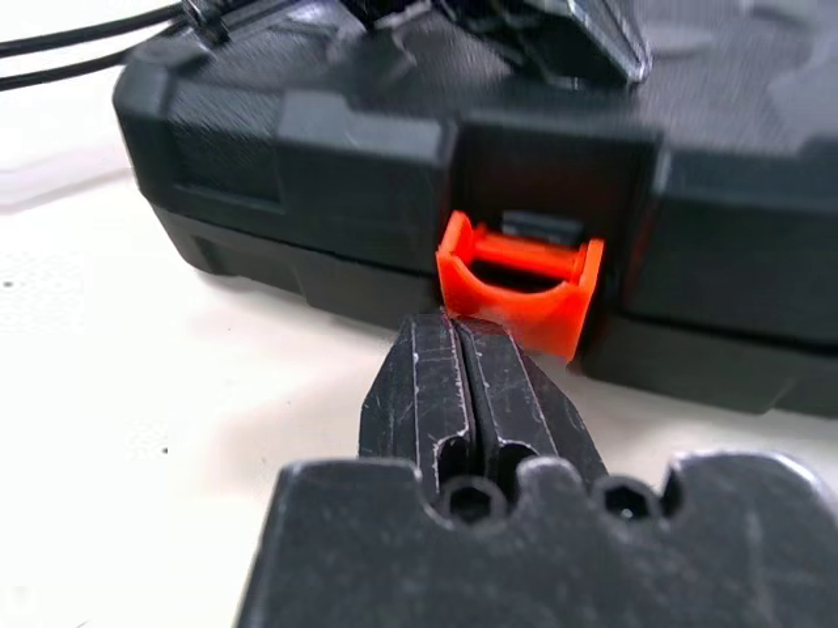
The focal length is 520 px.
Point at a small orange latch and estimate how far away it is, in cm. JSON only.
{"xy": [545, 321], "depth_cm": 9.7}
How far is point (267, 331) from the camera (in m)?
0.135
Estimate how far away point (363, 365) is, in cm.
12.4
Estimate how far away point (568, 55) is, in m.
0.102
